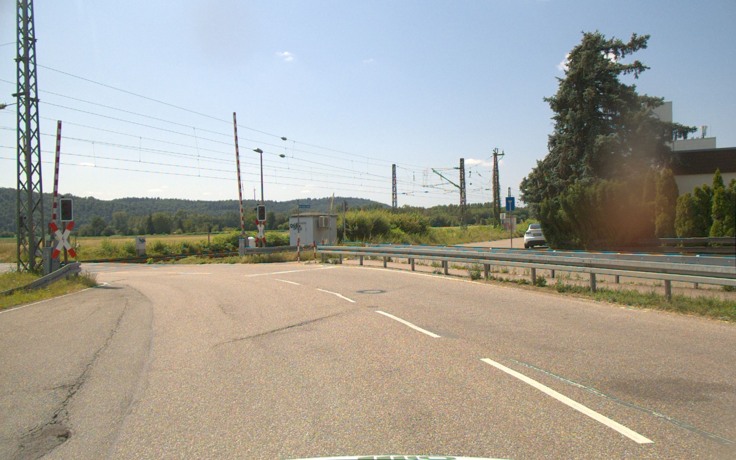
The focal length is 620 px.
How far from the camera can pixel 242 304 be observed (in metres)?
13.3

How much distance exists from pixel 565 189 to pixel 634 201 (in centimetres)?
432

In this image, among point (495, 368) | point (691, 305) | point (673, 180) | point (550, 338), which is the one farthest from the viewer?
point (673, 180)

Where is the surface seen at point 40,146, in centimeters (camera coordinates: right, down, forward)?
(-1254, -286, 2323)

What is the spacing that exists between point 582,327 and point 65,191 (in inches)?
776

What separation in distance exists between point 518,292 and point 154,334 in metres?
8.24

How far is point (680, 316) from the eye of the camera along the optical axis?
10265mm

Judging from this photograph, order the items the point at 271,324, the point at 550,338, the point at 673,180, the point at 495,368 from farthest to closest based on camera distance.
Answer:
the point at 673,180 → the point at 271,324 → the point at 550,338 → the point at 495,368

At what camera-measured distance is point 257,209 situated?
32284mm

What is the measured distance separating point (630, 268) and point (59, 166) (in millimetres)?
20113

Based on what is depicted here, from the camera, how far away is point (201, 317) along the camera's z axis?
36.6 ft

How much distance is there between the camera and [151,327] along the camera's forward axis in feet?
32.7

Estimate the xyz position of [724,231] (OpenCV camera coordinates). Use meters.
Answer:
(12.43, 0.17, 21.94)

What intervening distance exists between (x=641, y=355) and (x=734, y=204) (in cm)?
1760

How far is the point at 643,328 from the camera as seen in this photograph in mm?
9372

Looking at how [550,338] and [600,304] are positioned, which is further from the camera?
[600,304]

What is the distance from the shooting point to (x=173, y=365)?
698 cm

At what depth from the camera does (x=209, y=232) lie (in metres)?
55.7

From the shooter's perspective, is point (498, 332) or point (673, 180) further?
point (673, 180)

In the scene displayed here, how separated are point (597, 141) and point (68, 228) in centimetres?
2161

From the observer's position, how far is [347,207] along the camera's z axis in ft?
116

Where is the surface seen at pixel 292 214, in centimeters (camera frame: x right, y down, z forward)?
(-487, -65, 3705)

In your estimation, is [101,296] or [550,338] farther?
[101,296]
